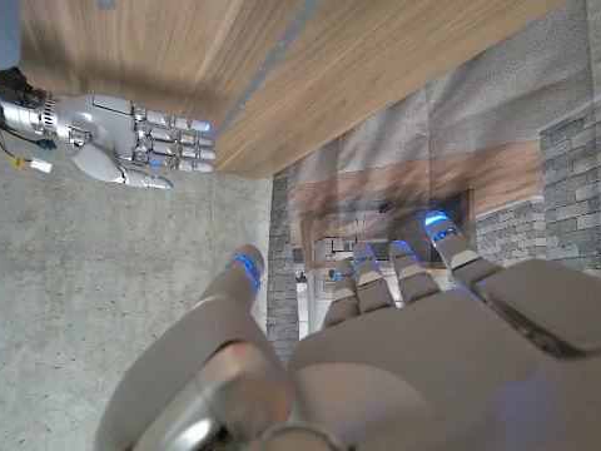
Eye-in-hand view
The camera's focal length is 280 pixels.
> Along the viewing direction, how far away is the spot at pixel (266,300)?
Approximately 0.924 m.
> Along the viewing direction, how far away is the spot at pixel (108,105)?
Approximately 0.408 m.
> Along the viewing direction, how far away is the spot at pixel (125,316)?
Approximately 0.719 m.
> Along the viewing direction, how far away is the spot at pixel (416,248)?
Approximately 0.527 m.
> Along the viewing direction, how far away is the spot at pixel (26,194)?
Approximately 0.653 m.
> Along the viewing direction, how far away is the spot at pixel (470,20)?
Approximately 0.383 m.
